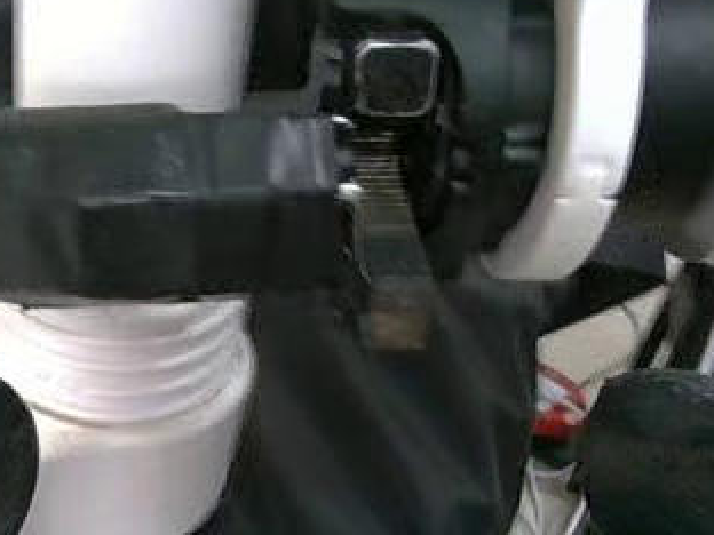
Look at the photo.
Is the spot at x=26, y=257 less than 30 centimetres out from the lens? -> Yes
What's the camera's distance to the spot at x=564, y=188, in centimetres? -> It's roughly 14.1 centimetres from the lens.
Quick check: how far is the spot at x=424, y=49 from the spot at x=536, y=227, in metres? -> That's roughly 0.033 metres.
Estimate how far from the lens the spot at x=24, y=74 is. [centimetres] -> Roughly 14.9 centimetres.
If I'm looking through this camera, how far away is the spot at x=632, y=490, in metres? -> I'd say 0.091 metres.
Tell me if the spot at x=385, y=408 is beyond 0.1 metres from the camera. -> Yes
